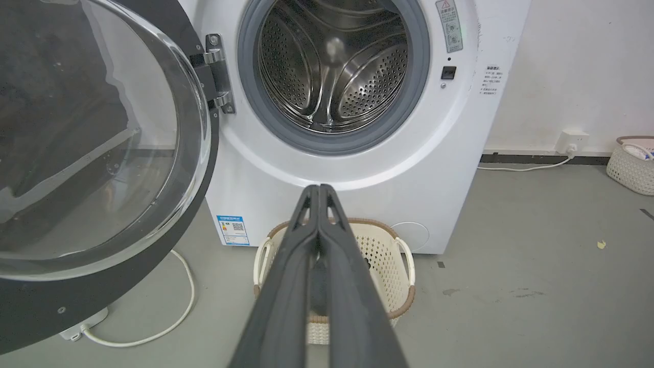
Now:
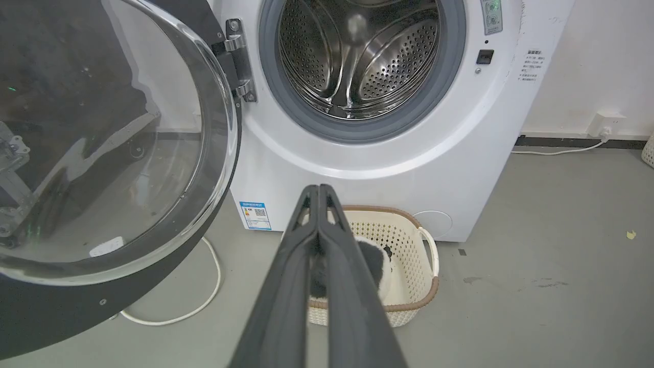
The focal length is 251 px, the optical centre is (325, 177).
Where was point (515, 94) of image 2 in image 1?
[478, 107]
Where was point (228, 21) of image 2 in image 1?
[207, 36]
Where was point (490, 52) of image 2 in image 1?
[453, 68]
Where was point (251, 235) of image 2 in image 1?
[228, 251]
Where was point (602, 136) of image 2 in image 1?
[568, 152]
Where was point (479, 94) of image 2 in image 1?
[445, 107]
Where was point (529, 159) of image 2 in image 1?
[501, 175]
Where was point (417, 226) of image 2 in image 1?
[394, 236]
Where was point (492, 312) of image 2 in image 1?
[471, 323]
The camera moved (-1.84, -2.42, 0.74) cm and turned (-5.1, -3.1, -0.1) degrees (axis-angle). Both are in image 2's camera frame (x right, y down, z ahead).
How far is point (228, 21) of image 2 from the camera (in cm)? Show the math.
Match in image 1: (207, 36)
Lens distortion: small
Without the rotation = (207, 36) rotated by (5.1, 3.1, 0.1) degrees = (217, 9)
Parallax in y = 9 - 21 = -12 px
Pixels from centre = 9 - 177 = -168 px
Depth = (focal length × move down - pixels from centre × move ahead) / parallax = (251 × (-2.42) - (-168) × 0.74) / (-12) = (-607.42 - (-124.32)) / (-12) = -483.1 / (-12) = 40.3 cm
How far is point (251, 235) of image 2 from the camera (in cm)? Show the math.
Match in image 1: (228, 251)
Lens distortion: small
Without the rotation = (228, 251) rotated by (5.1, 3.1, 0.1) degrees = (245, 226)
Parallax in y = 226 - 235 = -9 px, too small to triangulate
Estimated depth ≈ 73.6 cm
